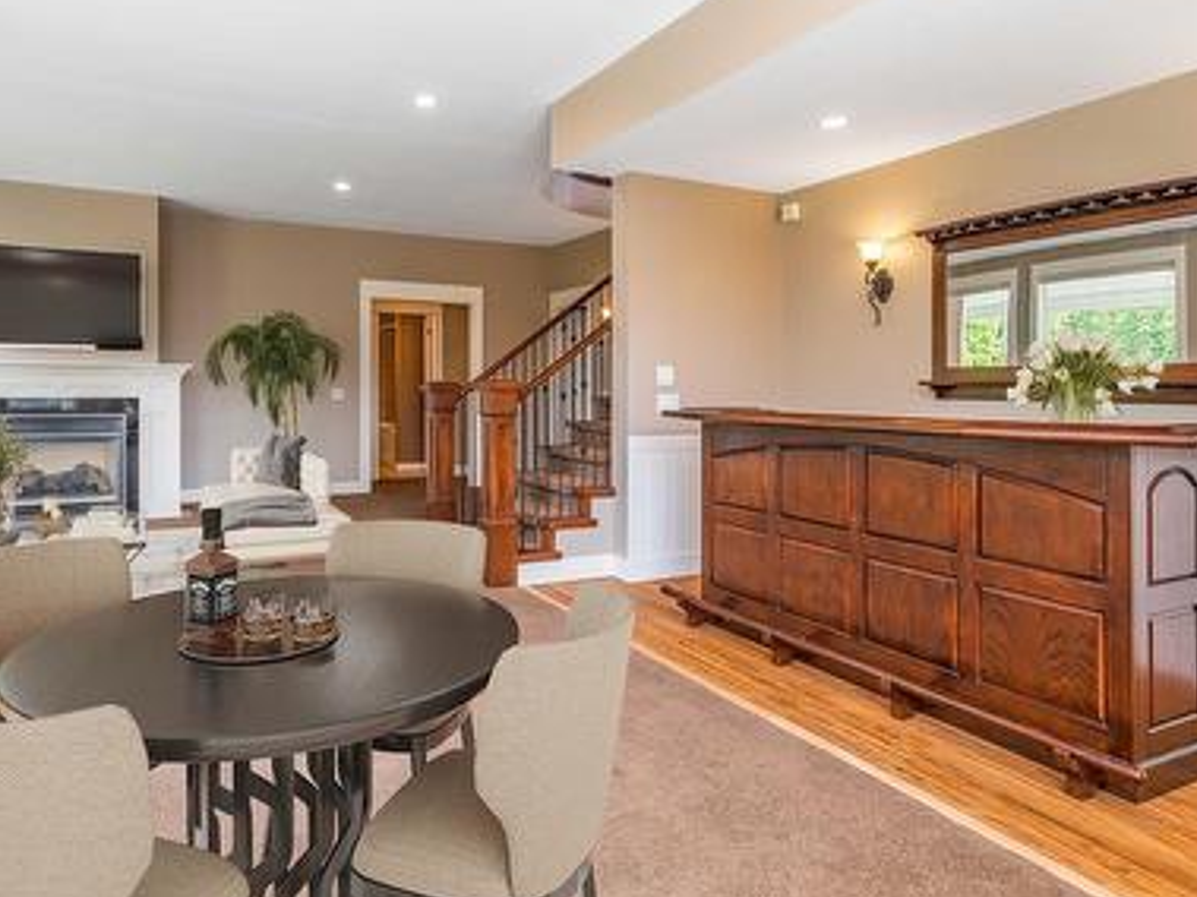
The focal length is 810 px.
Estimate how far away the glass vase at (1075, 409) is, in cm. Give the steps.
Endpoints: (1046, 407), (1105, 406)
Actual span ≈ 20.8 cm
Span in pixels = √((1105 − 1046)² + (407 − 406)²) = 59 px
Distance = focal length × actual span ÷ span in pixels = 810 × 20.8 ÷ 59 = 285.6 cm
